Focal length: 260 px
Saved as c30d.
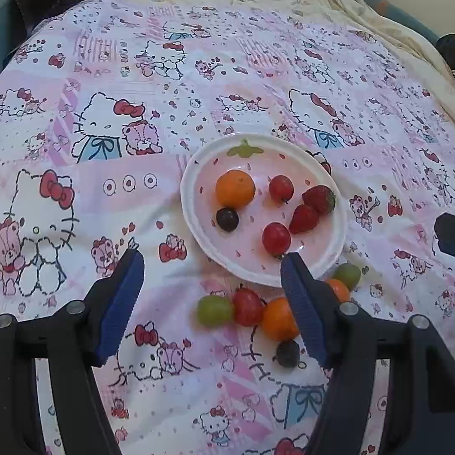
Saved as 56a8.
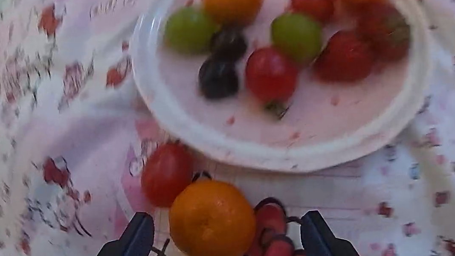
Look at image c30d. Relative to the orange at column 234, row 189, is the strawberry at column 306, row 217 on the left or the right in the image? right
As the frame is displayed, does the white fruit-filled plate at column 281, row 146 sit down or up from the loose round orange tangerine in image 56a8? up
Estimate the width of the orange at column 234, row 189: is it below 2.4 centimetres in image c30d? No.
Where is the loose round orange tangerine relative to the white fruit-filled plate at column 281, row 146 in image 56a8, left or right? left
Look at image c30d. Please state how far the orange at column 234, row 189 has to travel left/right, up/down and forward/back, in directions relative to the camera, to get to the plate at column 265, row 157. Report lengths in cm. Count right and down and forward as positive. [4.7, -4.0, 6.5]
